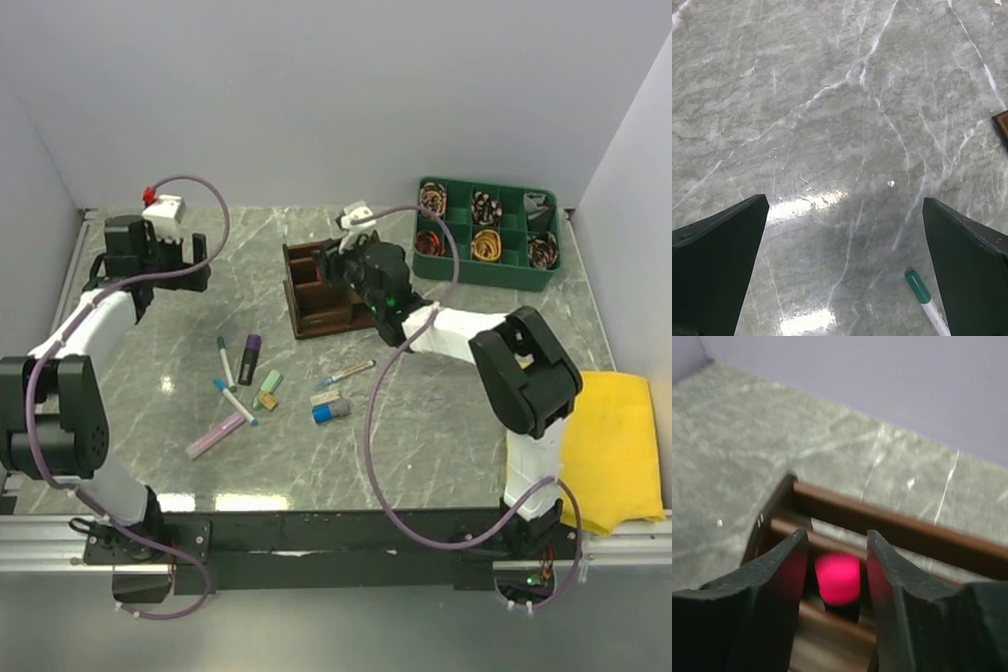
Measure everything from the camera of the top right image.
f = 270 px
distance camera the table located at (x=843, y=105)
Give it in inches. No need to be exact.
12 in or so.

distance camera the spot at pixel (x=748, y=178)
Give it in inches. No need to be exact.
11 in or so.

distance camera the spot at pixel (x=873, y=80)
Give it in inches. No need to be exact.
12 in or so.

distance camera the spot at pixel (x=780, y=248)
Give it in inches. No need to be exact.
11 in or so.

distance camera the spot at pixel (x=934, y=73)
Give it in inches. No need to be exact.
12 in or so.

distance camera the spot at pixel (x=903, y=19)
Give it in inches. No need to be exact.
12 in or so.

